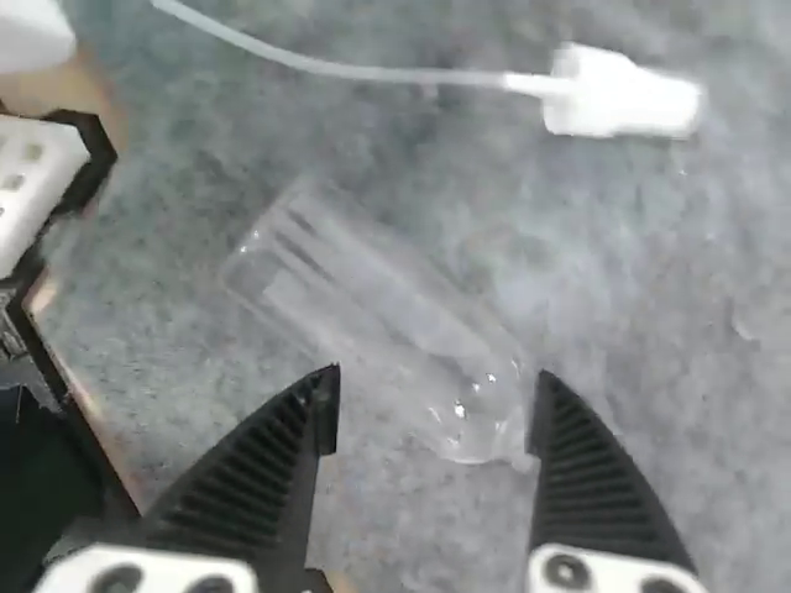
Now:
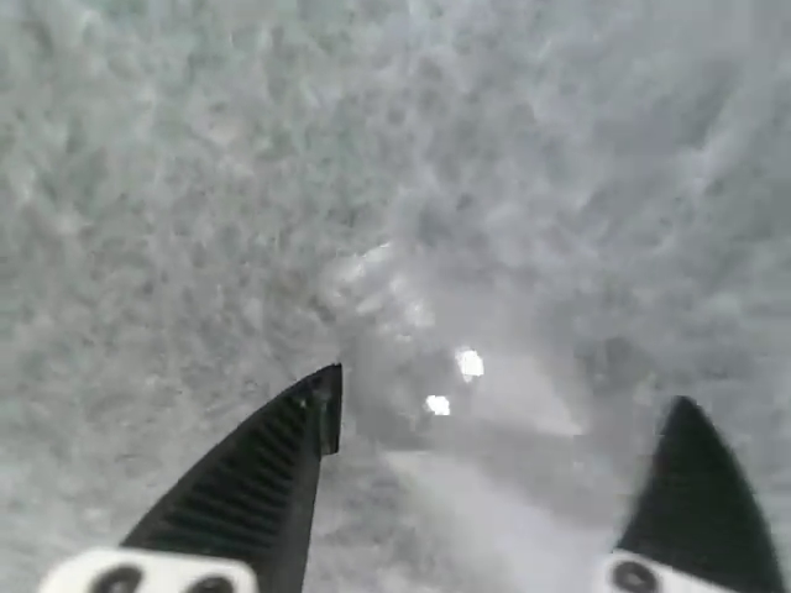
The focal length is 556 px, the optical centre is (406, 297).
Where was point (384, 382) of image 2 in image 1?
out of view
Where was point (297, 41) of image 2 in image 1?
out of view
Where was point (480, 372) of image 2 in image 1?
out of view
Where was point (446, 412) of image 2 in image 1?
out of view
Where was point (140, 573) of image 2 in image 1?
on the gripper
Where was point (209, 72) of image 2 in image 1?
out of view
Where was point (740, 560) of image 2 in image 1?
on the gripper
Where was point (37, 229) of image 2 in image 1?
out of view
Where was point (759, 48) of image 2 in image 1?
out of view
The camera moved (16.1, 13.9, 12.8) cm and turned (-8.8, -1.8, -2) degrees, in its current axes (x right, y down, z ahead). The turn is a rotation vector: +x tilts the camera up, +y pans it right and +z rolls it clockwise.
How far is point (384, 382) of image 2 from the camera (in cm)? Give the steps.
Same point in image 1: out of view, so can't triangulate
Depth by eye: about 13.5 cm
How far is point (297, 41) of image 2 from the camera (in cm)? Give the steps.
Same point in image 1: out of view, so can't triangulate
Depth by eye: about 10.4 cm
